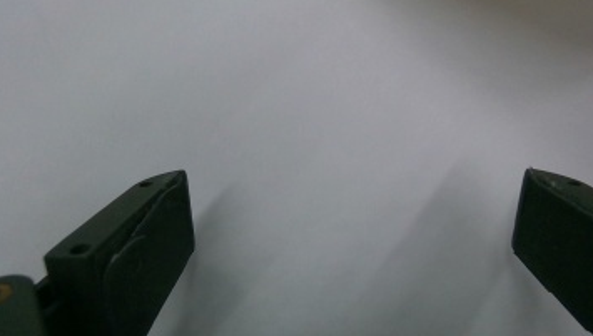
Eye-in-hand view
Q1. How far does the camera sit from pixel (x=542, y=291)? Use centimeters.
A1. about 11.6 cm

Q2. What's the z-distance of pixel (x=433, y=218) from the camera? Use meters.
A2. about 0.128 m

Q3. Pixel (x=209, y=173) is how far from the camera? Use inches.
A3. about 5.5 in

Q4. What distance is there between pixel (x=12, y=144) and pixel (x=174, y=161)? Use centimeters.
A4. about 6.6 cm

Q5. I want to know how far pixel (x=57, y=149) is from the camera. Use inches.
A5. about 5.8 in

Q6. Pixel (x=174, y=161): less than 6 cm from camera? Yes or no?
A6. no

